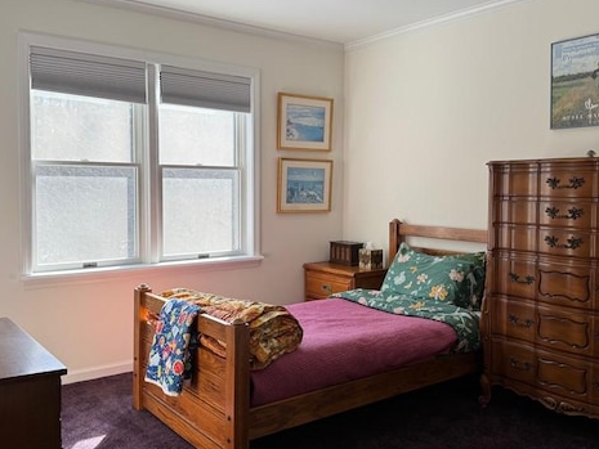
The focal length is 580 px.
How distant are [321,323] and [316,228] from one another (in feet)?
5.73

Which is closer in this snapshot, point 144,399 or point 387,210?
point 144,399

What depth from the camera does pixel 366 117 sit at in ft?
16.1

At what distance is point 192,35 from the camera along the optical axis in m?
4.23

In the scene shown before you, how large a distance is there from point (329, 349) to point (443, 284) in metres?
1.21

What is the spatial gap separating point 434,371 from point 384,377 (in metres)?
0.41

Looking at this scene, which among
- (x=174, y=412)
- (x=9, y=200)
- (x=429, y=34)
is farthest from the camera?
(x=429, y=34)

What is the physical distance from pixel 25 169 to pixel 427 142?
9.25 feet

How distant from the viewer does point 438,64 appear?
4.30 m

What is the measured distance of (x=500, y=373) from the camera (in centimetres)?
337

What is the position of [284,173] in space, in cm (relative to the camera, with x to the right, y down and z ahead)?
(-13, -43, 476)

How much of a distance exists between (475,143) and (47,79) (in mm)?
2899

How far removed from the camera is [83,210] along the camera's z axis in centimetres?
391

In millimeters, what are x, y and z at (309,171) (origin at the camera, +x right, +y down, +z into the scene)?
(88, -451, 4923)

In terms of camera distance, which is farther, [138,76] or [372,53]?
[372,53]

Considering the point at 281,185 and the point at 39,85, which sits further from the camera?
the point at 281,185

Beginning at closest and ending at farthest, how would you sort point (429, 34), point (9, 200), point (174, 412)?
1. point (174, 412)
2. point (9, 200)
3. point (429, 34)

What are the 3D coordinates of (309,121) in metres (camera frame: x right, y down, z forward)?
(0.09, -0.87, 4.88)

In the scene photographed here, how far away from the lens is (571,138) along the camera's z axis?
3510 mm

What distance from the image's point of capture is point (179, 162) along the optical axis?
4311 millimetres

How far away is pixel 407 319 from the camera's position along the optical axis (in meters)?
3.46

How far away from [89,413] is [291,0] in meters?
2.86

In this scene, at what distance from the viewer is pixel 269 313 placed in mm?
2712
